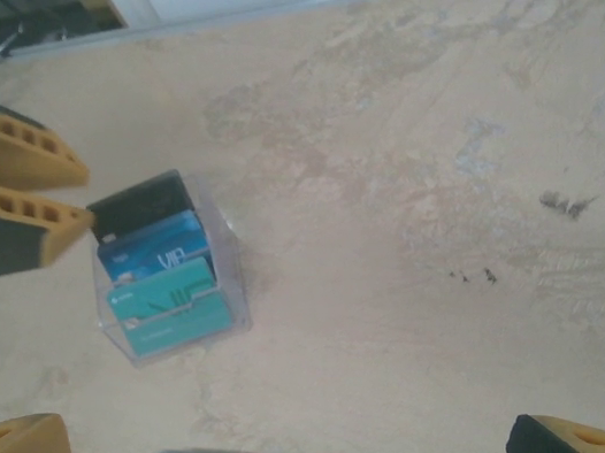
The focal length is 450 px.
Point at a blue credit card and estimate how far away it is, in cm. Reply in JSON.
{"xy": [157, 247], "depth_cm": 35.4}
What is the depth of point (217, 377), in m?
0.346
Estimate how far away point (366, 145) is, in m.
0.401
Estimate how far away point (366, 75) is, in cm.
44.1
